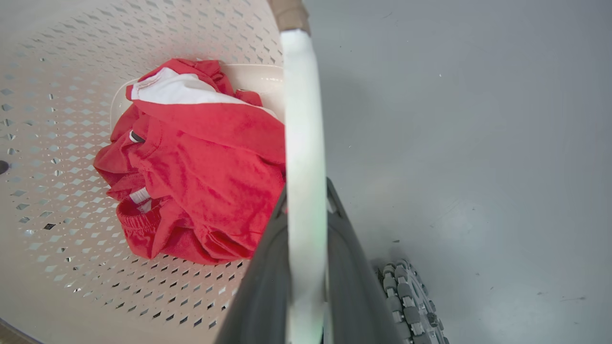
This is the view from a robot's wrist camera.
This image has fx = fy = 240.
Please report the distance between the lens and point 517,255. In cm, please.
Roughly 24.9 centimetres.
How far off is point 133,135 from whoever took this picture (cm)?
Somewhere near 24.8 centimetres.
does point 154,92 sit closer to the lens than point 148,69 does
yes
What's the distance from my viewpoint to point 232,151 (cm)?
The camera is 20.5 centimetres from point 232,151.
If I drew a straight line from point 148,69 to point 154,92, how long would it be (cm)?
Estimated: 7.8 centimetres.
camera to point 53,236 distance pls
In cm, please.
Point 53,236 sits about 23.2 centimetres away.
